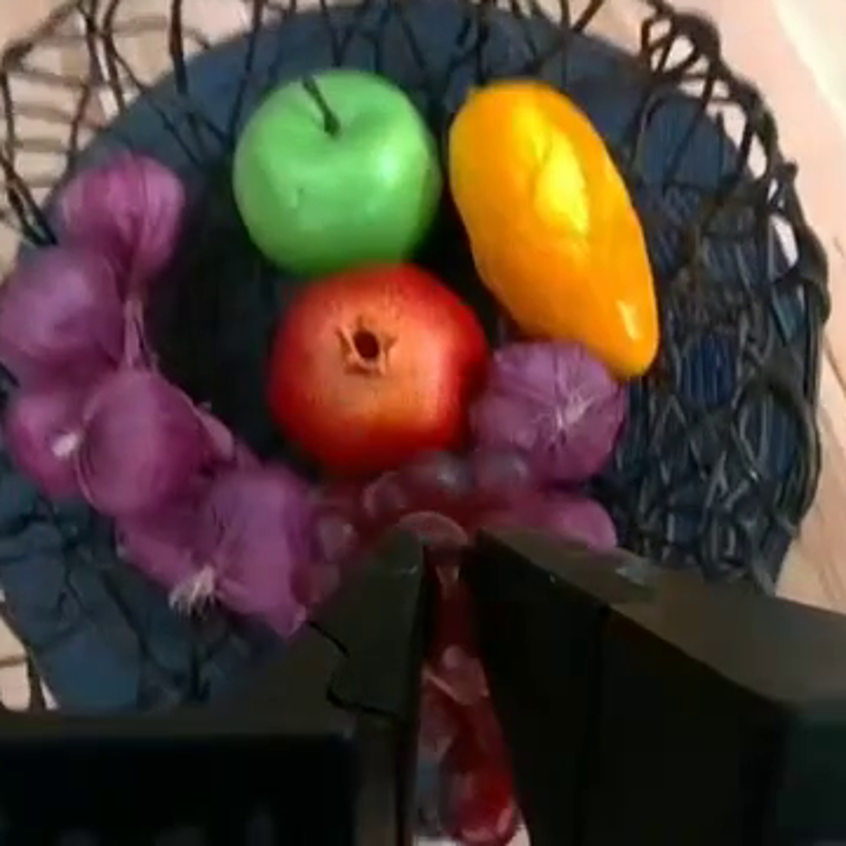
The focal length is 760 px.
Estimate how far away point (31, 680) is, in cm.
34.7
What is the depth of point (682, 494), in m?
0.249
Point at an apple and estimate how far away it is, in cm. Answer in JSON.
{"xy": [339, 165], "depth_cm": 27.0}
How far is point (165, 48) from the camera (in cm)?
38.0
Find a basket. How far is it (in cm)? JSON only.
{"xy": [62, 635], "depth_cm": 34.6}
